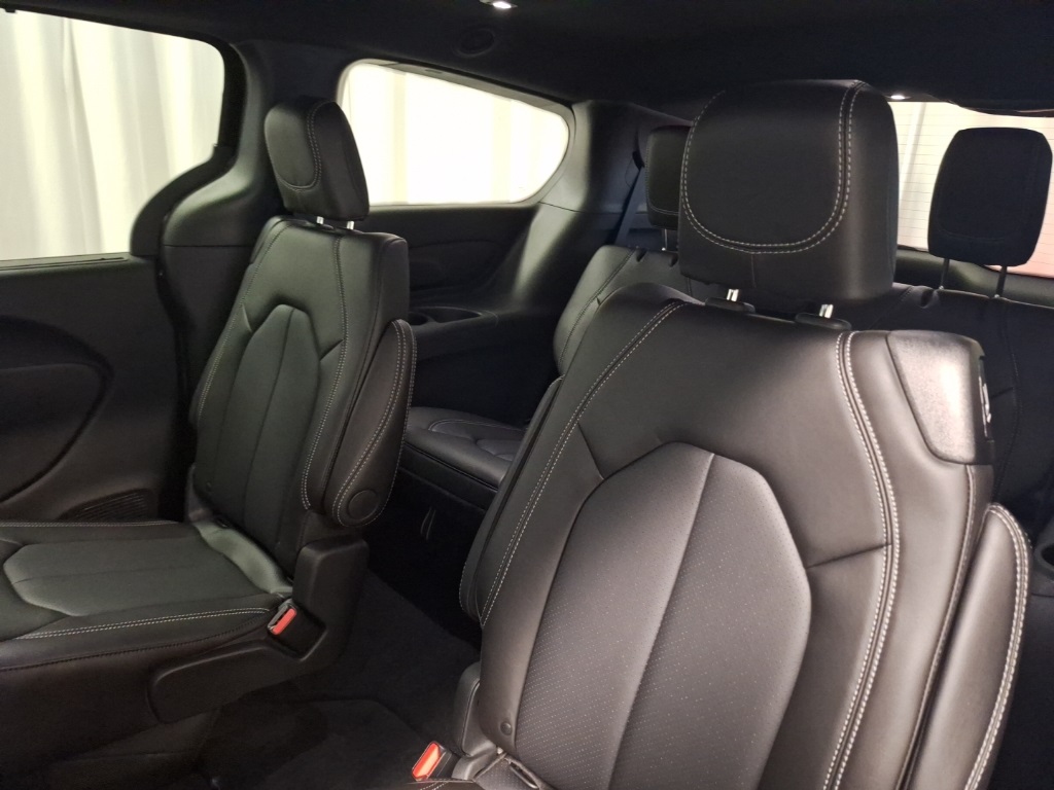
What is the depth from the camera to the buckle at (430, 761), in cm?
90.8
